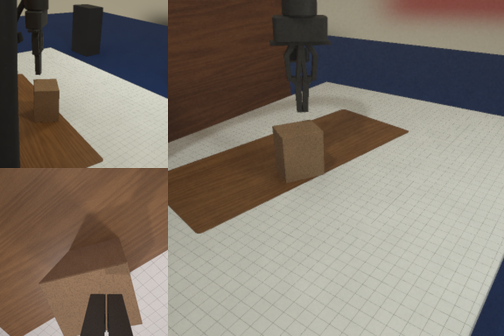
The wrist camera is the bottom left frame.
Operator check: the box at (87, 279) left or right of TCP? Reply in plain English. Relative to the end effector, the box at (87, 279) falls on the left.
